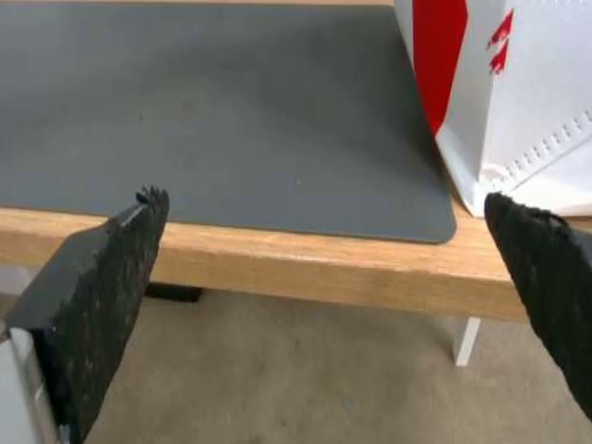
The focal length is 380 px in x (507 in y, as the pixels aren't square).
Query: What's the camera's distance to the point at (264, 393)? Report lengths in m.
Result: Roughly 1.09 m
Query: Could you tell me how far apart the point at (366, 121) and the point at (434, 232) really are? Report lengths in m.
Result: Roughly 0.11 m
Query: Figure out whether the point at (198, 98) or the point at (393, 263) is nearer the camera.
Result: The point at (393, 263)
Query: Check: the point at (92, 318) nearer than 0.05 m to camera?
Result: Nope
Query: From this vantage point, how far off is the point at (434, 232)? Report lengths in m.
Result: Roughly 0.24 m
